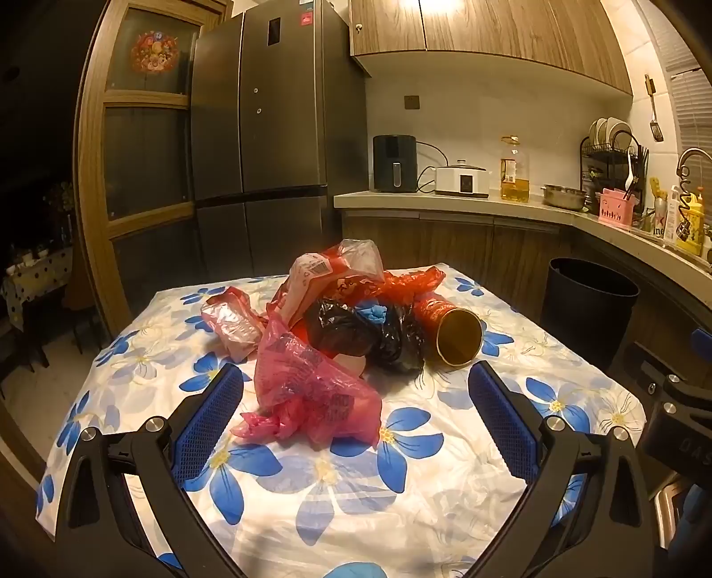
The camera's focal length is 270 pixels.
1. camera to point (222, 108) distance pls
90.8 centimeters
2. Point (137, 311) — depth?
96.2 centimeters
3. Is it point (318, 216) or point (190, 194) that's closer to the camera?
point (318, 216)
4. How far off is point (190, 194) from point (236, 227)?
39.6 centimeters
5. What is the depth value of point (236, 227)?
111.0 centimeters
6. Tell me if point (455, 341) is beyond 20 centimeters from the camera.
yes
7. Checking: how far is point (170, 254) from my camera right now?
113.1 centimeters
